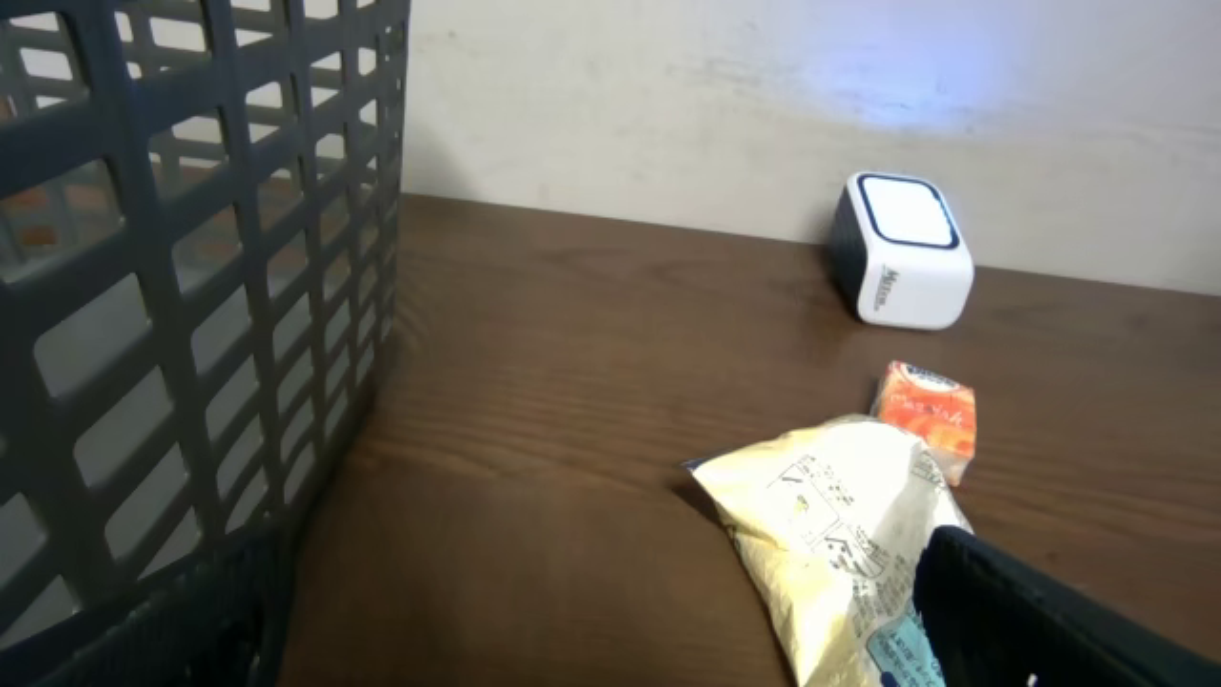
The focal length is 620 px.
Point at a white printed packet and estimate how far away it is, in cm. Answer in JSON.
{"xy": [832, 499], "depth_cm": 26.4}
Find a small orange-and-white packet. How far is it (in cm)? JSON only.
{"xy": [926, 403], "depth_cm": 34.5}
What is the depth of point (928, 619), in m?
0.096
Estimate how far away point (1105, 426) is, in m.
0.410
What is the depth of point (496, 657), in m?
0.233
